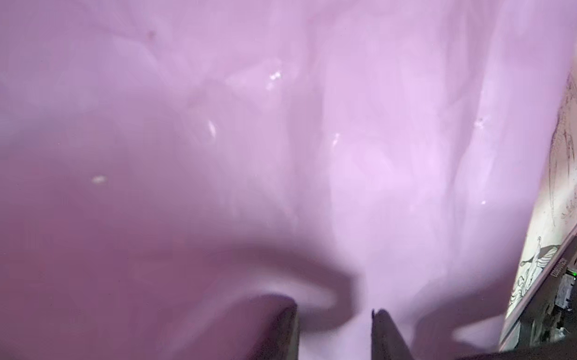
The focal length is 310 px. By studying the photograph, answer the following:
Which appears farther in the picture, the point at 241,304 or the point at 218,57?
the point at 241,304

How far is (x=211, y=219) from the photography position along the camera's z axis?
0.071m

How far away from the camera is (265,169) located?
0.073 m

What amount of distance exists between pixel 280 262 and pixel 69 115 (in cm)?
5.4

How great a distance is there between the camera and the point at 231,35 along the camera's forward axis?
58mm

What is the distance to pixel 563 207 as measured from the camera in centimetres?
30.3

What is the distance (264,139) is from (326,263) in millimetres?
43

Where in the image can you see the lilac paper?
(339, 167)

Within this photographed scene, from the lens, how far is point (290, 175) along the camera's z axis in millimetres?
76

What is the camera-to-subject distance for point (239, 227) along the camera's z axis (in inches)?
2.97

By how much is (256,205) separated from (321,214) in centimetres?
1.9

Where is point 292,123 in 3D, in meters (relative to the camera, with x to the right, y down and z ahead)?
(0.001, -0.012, 0.069)

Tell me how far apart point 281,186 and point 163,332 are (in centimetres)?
3.7

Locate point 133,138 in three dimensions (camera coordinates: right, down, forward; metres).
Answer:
(-0.026, -0.007, 0.058)

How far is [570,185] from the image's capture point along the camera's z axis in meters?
0.310

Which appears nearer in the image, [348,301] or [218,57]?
[218,57]

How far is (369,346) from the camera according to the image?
4.59 inches

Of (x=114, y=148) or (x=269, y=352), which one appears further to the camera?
(x=269, y=352)
